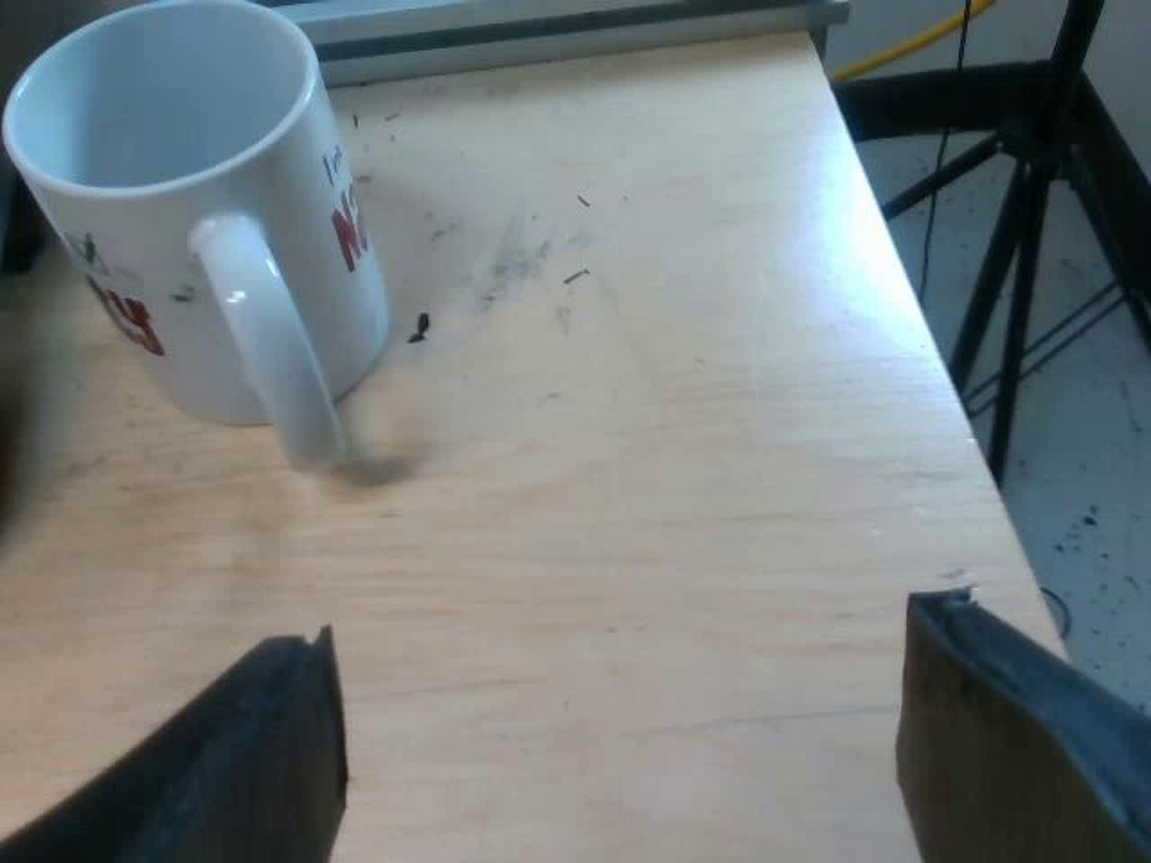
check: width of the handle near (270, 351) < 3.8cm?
Yes.

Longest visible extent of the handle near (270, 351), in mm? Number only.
70

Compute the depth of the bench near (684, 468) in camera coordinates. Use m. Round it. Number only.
0.33

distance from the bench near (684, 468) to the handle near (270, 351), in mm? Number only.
125

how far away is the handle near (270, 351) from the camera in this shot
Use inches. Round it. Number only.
11

